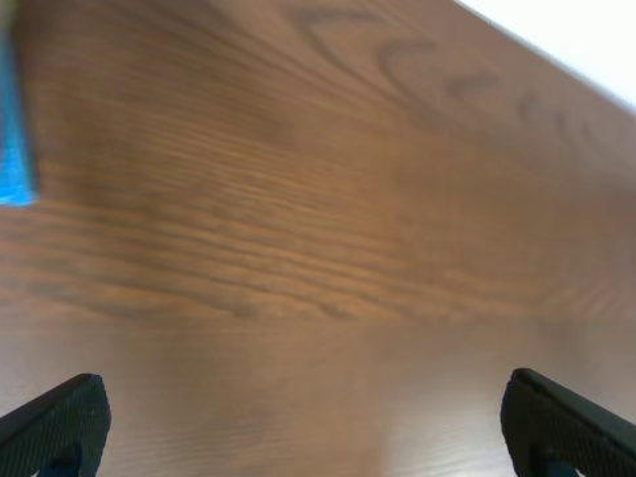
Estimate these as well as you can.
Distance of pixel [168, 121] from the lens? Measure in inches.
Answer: Around 11.6in.
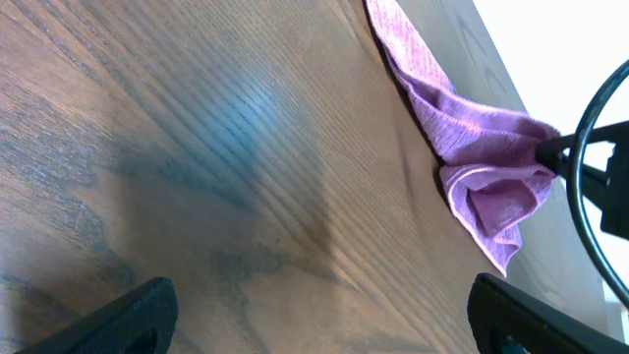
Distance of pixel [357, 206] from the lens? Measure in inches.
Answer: Around 9.4in.
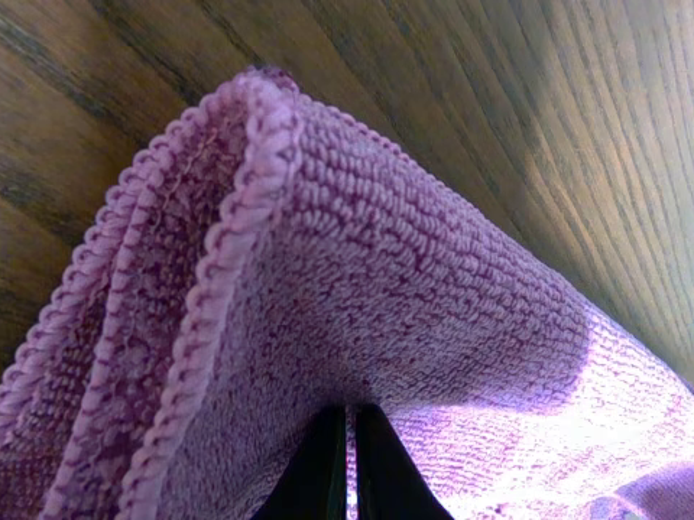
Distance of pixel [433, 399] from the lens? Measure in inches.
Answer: Around 4.0in.
